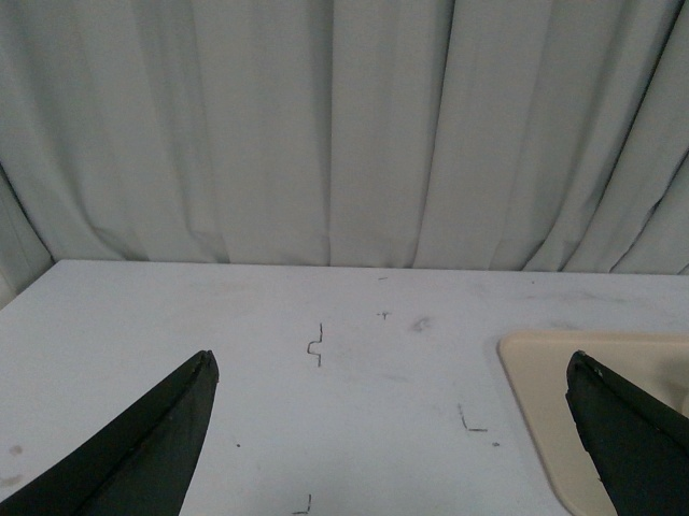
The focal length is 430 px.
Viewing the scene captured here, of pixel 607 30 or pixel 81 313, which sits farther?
pixel 81 313

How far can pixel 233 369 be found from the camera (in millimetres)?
441

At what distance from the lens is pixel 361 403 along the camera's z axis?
0.41 m

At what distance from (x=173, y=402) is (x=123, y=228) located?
1.845 feet

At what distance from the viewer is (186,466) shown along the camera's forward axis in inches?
3.39

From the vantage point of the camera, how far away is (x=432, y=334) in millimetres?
493

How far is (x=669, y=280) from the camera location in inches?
23.92

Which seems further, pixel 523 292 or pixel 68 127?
pixel 523 292

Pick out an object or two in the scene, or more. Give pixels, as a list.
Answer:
- plate [560, 367]

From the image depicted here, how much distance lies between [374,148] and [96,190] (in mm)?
351

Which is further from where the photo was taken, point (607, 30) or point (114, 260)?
point (114, 260)

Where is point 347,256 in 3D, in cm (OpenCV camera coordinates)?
(0.4, -1.1, 59.0)

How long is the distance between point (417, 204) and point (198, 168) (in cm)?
26.8

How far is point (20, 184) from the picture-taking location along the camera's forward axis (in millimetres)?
528

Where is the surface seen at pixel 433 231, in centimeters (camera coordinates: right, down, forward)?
(11.5, -4.2, 55.6)

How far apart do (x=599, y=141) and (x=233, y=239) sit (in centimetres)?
45.9

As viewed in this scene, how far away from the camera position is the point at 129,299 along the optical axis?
542 millimetres

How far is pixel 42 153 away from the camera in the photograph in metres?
0.49
